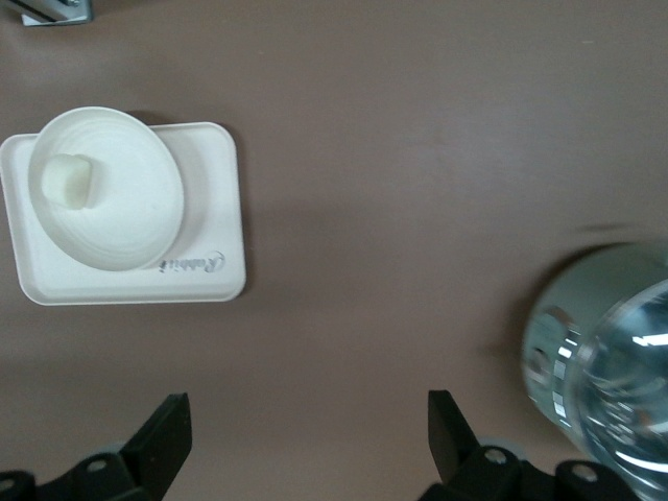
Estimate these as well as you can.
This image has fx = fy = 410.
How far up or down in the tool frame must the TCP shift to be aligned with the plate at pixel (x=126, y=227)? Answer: Up by 0.051 m
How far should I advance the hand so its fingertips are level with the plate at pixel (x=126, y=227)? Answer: 0.364 m
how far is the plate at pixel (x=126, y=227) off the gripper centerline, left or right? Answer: Left by 0.256 m
